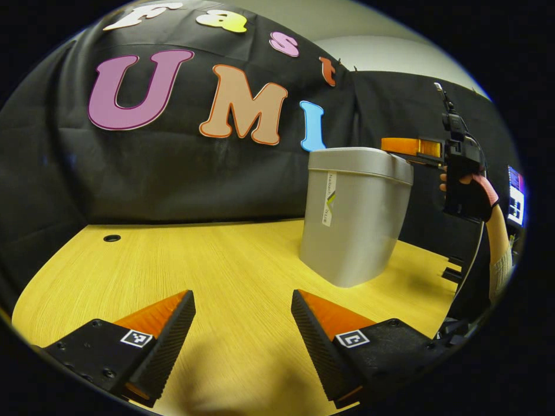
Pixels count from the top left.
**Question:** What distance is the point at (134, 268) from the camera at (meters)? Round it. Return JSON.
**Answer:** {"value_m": 0.27}

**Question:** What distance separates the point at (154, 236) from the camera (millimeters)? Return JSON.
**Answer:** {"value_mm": 437}

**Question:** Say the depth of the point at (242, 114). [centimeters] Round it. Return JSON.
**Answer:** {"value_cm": 52}

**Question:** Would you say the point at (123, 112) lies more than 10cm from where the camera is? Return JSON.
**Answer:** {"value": true}

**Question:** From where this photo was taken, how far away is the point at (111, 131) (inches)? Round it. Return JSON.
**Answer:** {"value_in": 12}

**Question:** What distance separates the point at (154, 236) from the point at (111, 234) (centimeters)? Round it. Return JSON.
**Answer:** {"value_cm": 14}

